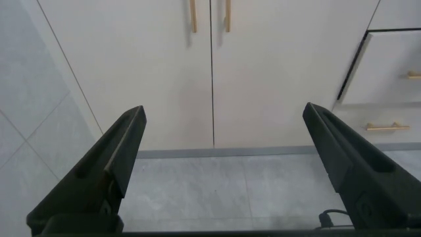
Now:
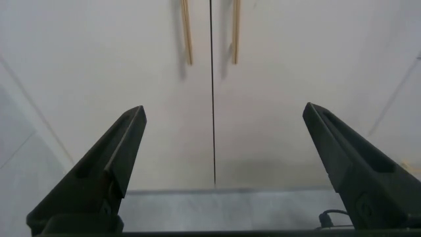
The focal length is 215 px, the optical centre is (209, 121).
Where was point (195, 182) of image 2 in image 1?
[196, 141]
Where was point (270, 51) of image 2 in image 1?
[253, 23]
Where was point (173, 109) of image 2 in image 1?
[181, 71]
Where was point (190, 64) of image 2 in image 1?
[194, 32]
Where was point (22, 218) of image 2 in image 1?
[62, 155]
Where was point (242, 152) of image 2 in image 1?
[235, 112]
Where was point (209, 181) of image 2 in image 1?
[209, 142]
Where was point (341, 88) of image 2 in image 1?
[309, 54]
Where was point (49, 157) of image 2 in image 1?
[80, 114]
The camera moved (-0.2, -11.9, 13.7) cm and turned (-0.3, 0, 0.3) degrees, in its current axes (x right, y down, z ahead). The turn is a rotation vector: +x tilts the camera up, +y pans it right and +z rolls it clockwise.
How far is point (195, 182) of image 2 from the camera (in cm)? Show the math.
Same point in image 1: (196, 141)
Lens distortion: small
Corrected for the turn = (196, 141) rotated by (0.3, 0, -0.3) degrees = (196, 140)
Parallax in y = 140 - 182 = -42 px
Pixels from centre = 140 - 121 = 19 px
Depth = (focal length · move down - pixels from centre · move ahead) / parallax = (215 · (-11.9) - 19 · 13.7) / (-42) = (-2558.5 - 260.3) / (-42) = -2818.8 / (-42) = 67.1 cm
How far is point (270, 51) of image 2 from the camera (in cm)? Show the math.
Same point in image 1: (253, 23)
Lens distortion: small
Corrected for the turn = (253, 23) rotated by (0.3, 0, -0.3) degrees = (253, 21)
Parallax in y = 21 - 51 = -30 px
Pixels from centre = 21 - 121 = -100 px
Depth = (focal length · move down - pixels from centre · move ahead) / parallax = (215 · (-11.9) - (-100) · 13.7) / (-30) = (-2558.5 - (-1370)) / (-30) = -1188.5 / (-30) = 39.6 cm
